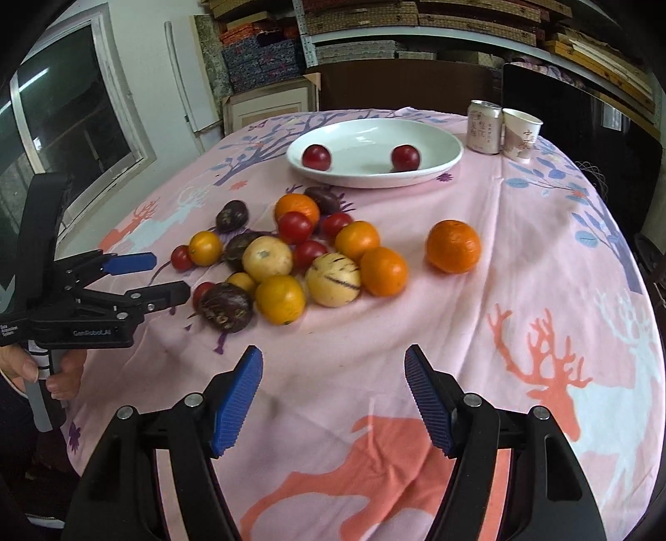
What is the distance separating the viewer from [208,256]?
237mm

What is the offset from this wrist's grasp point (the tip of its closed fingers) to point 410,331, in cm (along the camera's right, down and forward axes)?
(5.1, -0.4, 4.1)

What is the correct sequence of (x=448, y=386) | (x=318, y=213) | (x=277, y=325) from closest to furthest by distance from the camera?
1. (x=448, y=386)
2. (x=277, y=325)
3. (x=318, y=213)

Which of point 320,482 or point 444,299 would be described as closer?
point 320,482

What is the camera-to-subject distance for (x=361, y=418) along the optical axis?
0.137m

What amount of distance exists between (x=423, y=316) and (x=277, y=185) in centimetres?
26.4

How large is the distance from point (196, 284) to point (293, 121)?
531mm

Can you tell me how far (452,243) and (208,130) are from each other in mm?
1639

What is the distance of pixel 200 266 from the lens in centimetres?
24.3

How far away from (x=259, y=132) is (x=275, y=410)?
647mm

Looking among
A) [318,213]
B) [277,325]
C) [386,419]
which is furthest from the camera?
[318,213]

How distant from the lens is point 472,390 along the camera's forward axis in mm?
134

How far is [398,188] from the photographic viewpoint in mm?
285

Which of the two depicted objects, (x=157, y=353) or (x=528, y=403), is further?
(x=157, y=353)

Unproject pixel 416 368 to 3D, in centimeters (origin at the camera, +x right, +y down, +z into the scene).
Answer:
(3.5, 3.5, 10.0)

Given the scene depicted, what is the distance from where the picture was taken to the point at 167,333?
193 mm

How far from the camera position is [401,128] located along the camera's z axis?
0.384 m

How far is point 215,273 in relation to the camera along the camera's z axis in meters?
0.243

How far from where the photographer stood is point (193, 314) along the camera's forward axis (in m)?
0.212

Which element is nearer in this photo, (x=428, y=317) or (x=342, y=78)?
(x=428, y=317)

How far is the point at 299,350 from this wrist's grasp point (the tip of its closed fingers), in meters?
0.054

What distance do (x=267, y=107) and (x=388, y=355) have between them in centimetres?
143.2

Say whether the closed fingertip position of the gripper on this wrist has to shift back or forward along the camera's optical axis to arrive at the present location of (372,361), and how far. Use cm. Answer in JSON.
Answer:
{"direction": "forward", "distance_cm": 3.2}

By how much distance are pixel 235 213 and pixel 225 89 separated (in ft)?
5.176

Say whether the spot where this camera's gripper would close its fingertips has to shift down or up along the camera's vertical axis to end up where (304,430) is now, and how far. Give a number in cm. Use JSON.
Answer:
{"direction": "down", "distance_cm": 5.2}

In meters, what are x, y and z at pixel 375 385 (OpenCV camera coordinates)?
(0.025, 0.063, 0.150)

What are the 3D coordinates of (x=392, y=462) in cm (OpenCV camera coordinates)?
(3.3, 10.0, 11.6)
